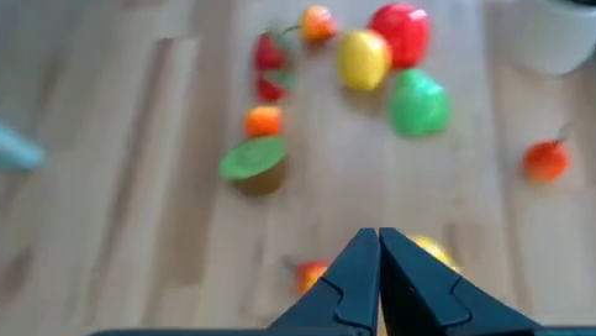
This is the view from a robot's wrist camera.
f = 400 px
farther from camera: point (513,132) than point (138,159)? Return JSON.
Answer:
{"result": false}
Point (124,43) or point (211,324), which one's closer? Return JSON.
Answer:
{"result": "point (211,324)"}
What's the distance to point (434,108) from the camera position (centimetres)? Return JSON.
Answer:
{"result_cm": 30.5}
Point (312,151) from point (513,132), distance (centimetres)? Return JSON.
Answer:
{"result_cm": 16.2}
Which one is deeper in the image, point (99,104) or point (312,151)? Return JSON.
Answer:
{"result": "point (99,104)"}
